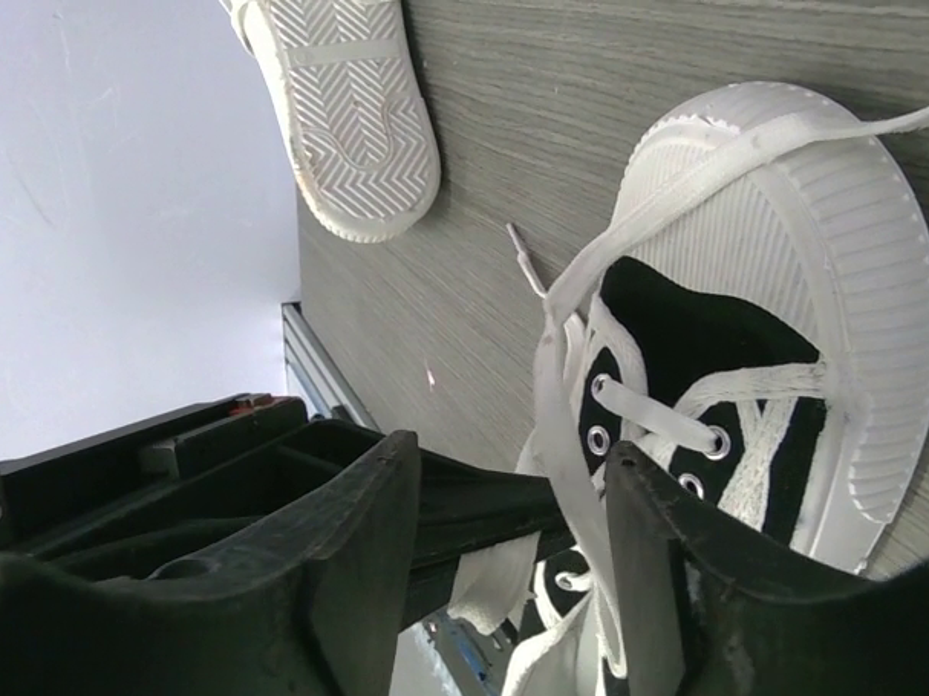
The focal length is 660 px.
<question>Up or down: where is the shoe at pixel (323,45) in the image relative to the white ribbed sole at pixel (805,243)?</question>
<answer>up</answer>
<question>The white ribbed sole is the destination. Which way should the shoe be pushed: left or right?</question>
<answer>right</answer>
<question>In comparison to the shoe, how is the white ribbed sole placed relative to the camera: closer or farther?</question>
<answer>closer</answer>
